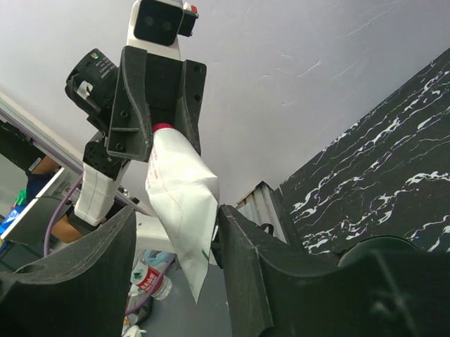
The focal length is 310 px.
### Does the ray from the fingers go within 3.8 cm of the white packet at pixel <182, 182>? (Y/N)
Y

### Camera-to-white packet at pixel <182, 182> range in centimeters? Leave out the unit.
14.2

